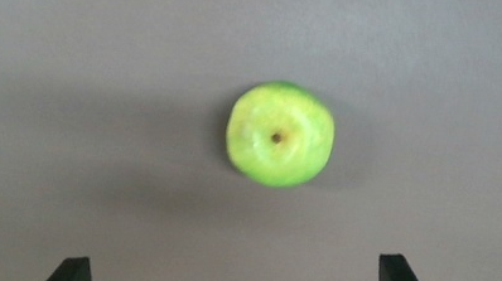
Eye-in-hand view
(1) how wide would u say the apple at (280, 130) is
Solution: 7.3 cm
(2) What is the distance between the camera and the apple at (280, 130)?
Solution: 32.6 cm
